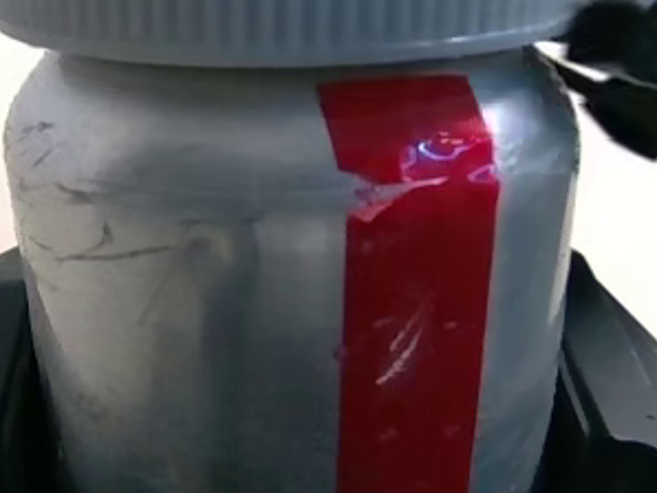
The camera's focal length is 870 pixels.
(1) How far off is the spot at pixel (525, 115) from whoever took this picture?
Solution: Roughly 8.3 cm
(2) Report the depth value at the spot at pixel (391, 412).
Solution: Roughly 8.7 cm
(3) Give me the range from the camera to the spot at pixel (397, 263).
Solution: Roughly 7.9 cm
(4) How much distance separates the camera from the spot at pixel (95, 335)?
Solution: Roughly 8.7 cm
